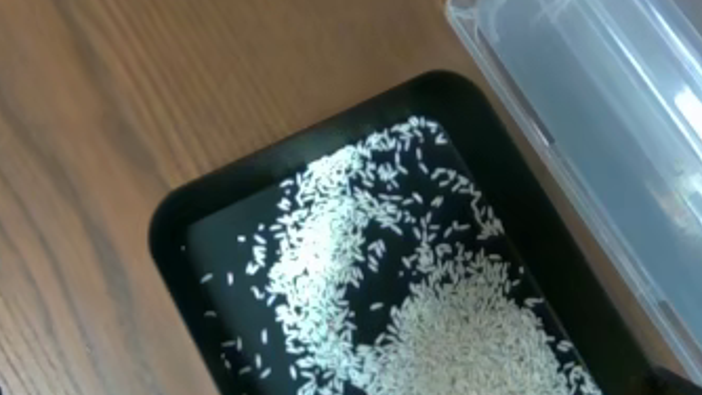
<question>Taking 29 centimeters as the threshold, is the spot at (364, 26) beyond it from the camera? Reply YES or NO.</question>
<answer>YES</answer>
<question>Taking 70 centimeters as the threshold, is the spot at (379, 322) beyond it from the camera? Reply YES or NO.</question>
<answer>NO</answer>
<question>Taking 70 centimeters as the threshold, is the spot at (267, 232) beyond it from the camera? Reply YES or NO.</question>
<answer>NO</answer>
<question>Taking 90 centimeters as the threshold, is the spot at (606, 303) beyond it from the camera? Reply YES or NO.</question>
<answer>NO</answer>
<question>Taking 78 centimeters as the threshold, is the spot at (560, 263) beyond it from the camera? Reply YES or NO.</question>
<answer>NO</answer>
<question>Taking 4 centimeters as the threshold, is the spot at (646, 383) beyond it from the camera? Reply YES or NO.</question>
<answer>YES</answer>
